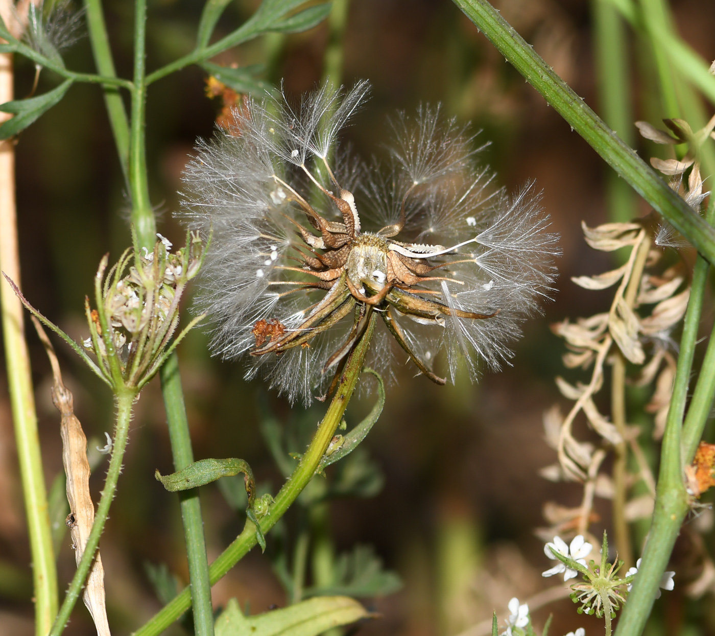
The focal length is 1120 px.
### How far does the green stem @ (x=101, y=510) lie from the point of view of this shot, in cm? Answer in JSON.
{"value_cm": 10.9}

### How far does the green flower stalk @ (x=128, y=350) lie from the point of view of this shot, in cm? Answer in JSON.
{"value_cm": 11.3}

